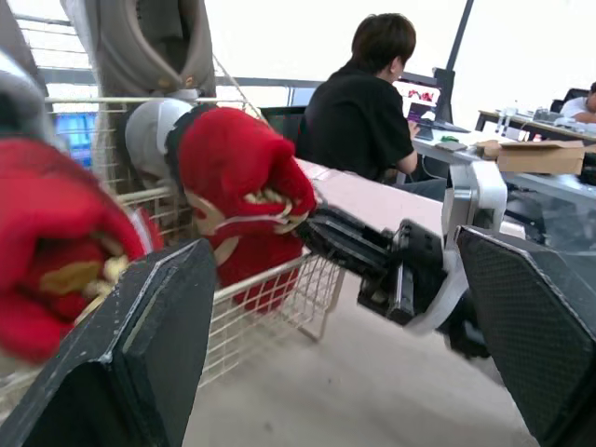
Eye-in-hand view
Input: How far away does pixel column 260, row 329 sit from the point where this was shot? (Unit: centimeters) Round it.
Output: Around 34 centimeters
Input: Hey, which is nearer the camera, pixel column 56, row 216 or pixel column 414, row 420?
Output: Pixel column 56, row 216
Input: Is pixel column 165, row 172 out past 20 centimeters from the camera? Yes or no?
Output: Yes
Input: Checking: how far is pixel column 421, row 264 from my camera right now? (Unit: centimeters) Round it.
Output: Around 22 centimeters
